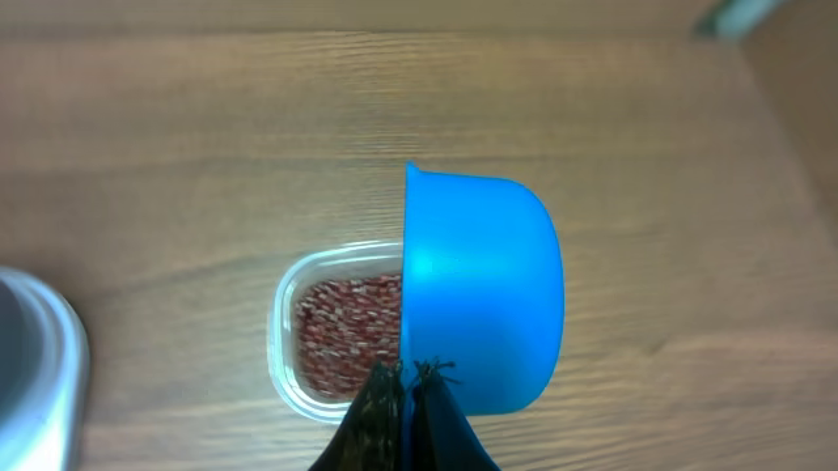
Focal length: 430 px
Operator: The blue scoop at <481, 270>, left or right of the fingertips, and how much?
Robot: 1.6 cm right
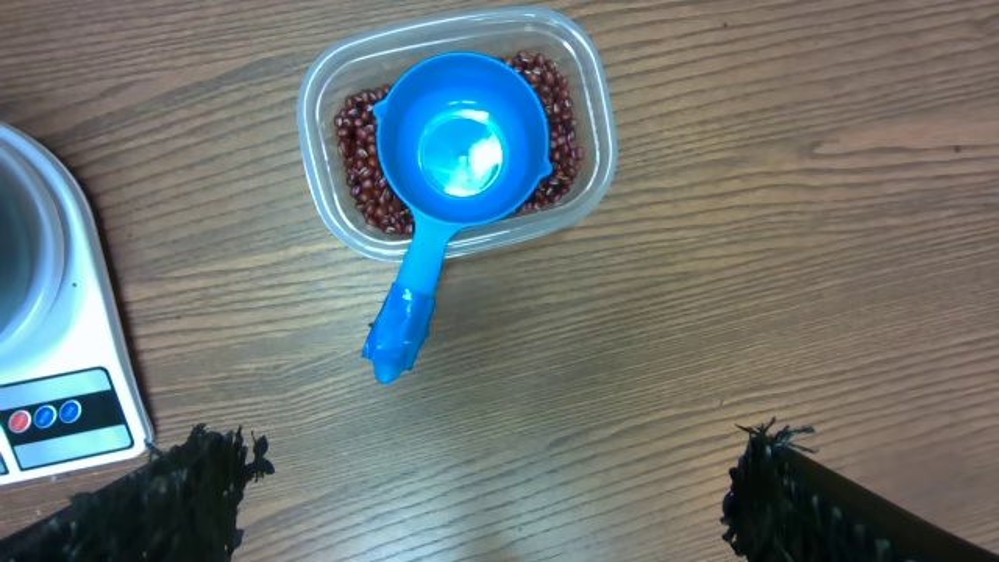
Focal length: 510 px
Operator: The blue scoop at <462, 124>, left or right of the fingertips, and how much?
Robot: 2.0 cm left
